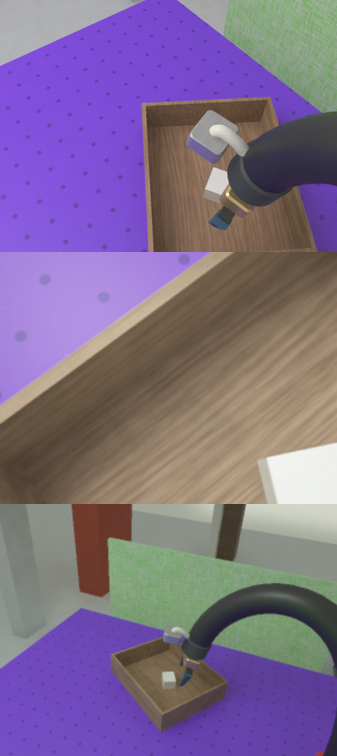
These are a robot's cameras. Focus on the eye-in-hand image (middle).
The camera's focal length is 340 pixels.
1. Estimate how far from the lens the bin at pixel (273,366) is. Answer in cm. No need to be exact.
I'd say 20 centimeters.
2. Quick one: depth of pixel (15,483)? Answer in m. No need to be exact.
It's roughly 0.18 meters from the lens.
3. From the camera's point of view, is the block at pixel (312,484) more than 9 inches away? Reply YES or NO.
NO
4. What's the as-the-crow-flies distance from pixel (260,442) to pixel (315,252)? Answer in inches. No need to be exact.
They're about 5 inches apart.
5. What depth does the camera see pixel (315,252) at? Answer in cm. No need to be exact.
Around 22 centimeters.
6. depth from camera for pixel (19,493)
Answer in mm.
I'd say 175 millimeters.
